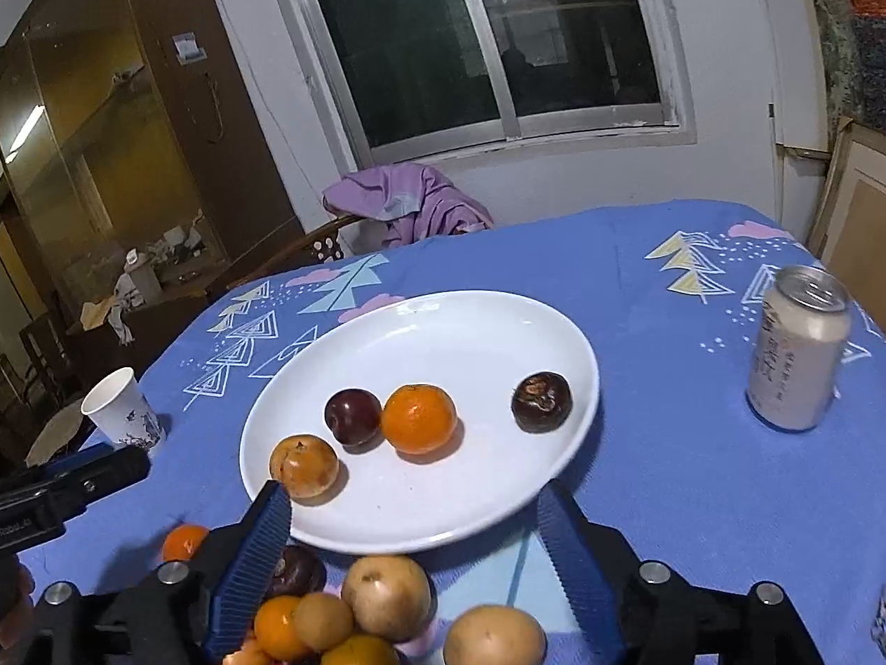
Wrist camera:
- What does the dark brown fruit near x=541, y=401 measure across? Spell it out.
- four centimetres
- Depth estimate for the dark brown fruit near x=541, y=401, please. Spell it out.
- twenty-six centimetres
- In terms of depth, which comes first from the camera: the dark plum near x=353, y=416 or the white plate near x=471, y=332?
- the dark plum
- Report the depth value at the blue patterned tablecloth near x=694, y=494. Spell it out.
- twenty centimetres
